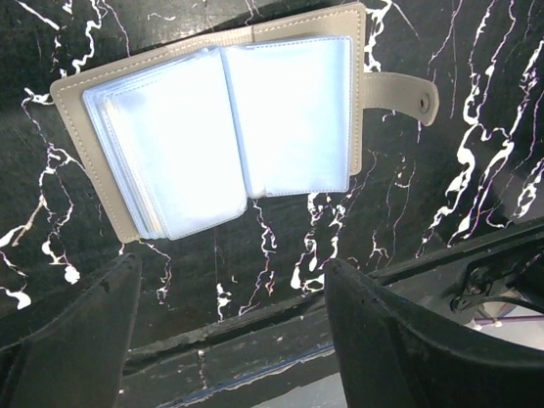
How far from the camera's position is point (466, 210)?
40.3cm

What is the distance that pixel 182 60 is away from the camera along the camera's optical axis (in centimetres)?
20.1

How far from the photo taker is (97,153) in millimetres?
210

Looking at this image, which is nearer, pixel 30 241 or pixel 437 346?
pixel 437 346

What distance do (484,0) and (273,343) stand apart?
0.313 meters

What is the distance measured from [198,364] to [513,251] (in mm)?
357

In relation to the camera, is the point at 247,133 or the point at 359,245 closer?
the point at 247,133

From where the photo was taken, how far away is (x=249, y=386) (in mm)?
414

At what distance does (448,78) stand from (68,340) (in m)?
0.290

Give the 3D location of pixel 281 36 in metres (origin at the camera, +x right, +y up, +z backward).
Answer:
(0.004, 0.085, -0.216)

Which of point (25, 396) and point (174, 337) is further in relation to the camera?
point (174, 337)

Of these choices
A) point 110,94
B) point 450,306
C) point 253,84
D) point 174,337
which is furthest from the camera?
point 450,306

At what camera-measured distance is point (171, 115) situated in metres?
0.207

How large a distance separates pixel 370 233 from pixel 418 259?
0.087 meters

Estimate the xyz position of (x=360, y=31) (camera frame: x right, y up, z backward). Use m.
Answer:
(0.048, 0.093, -0.236)

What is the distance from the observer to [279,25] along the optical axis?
0.213m

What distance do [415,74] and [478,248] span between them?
246mm

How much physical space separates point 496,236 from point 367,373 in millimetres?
407

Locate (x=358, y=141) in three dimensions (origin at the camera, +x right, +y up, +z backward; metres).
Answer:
(0.056, 0.041, -0.281)

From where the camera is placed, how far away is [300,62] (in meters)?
0.208

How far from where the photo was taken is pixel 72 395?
0.087 meters

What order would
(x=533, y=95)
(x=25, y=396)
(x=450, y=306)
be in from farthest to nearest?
1. (x=450, y=306)
2. (x=533, y=95)
3. (x=25, y=396)

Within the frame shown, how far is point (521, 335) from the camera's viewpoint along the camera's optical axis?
0.625 m
